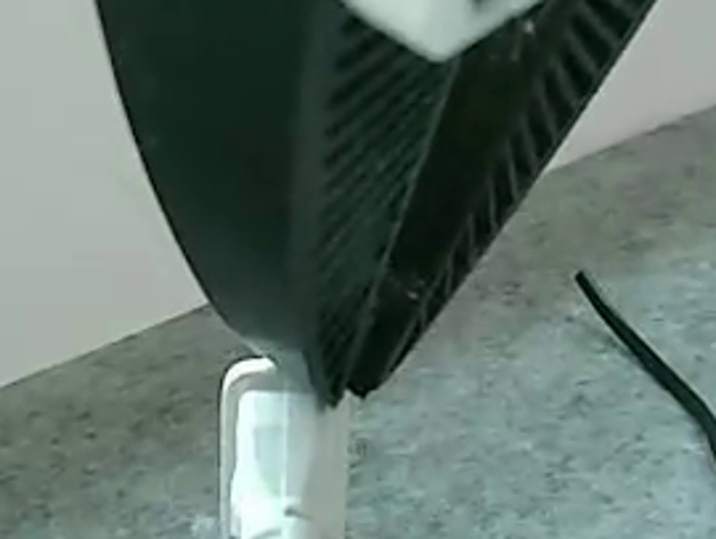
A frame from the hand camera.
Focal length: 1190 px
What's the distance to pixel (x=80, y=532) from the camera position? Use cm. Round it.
37 cm
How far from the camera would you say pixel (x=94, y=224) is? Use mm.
454 mm
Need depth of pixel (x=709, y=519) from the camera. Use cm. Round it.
33 cm
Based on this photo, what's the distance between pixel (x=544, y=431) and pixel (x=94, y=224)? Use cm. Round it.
19 cm
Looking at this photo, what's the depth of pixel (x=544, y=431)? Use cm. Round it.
38 cm
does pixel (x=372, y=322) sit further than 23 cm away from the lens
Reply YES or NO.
NO
